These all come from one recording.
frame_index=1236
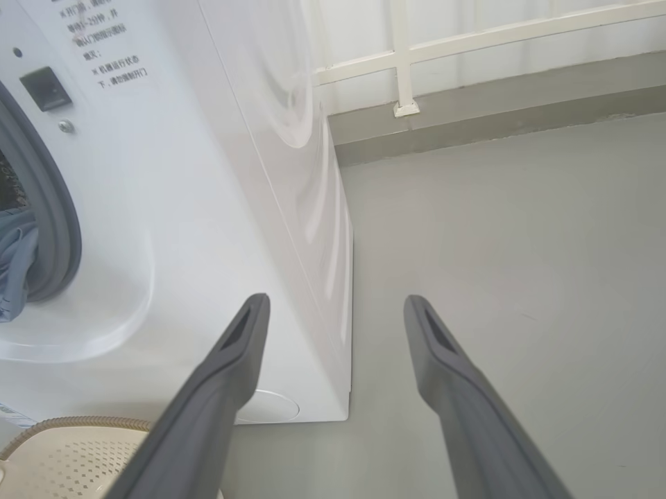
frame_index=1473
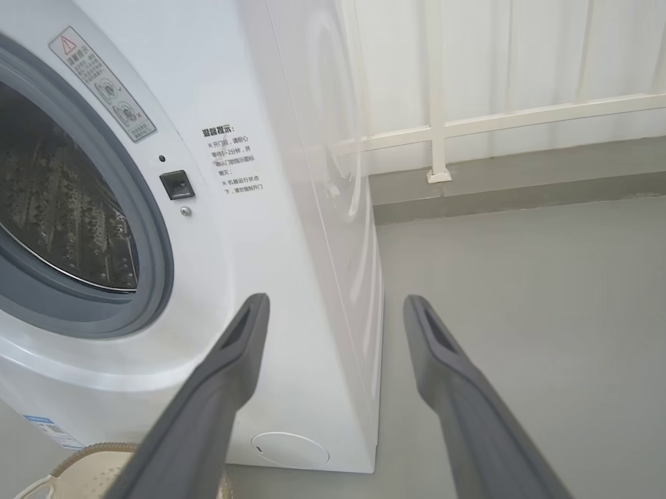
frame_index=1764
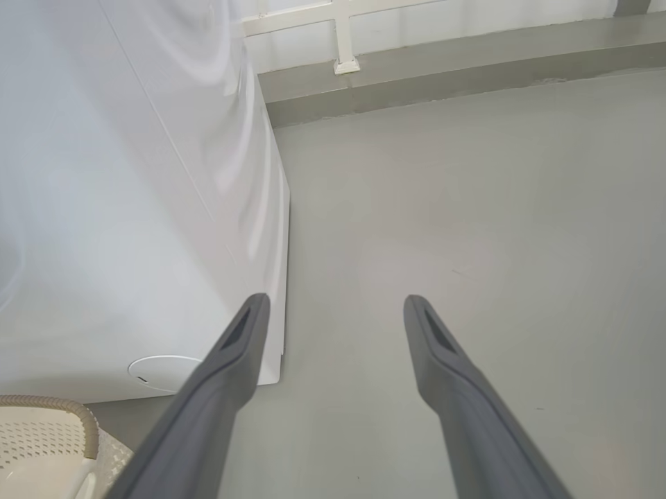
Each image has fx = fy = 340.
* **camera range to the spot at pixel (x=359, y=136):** 79.1 centimetres.
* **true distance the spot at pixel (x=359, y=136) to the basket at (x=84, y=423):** 71.4 centimetres.
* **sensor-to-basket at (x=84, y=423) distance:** 29.6 centimetres.
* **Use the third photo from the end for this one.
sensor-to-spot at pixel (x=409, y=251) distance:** 65.3 centimetres.
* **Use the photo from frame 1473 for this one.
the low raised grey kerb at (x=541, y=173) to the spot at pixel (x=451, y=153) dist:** 24.8 centimetres.
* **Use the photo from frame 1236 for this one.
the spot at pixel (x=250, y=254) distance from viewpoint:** 23.5 centimetres.
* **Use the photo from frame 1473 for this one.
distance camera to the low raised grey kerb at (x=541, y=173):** 89.5 centimetres.
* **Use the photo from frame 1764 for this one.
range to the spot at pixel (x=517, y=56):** 78.9 centimetres.
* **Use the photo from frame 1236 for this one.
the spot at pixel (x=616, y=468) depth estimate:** 34.1 centimetres.
